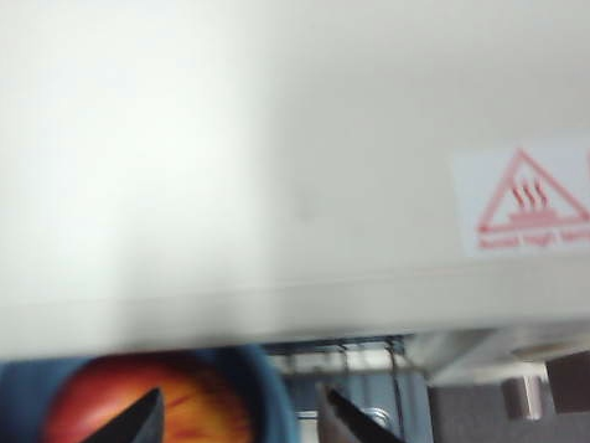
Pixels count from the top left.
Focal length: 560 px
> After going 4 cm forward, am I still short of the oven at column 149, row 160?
no
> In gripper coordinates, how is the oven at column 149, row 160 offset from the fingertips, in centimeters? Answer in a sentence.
The fingertips will meet the oven at column 149, row 160 after a gripper-frame move of 2.2 cm to the left, 5.5 cm up and 1.7 cm forward.
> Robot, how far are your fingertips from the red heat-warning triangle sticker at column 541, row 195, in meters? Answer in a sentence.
The separation between the fingertips and the red heat-warning triangle sticker at column 541, row 195 measures 0.078 m.
